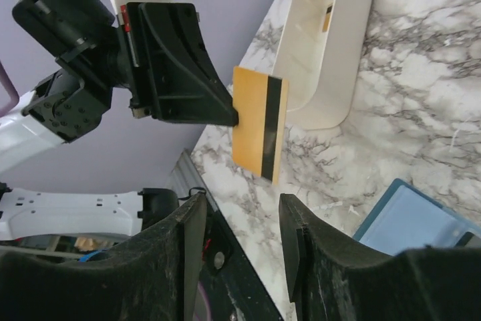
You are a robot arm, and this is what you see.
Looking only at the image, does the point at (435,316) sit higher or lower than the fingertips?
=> lower
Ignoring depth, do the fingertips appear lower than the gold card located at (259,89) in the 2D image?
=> yes
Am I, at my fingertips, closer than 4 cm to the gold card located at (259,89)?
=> no
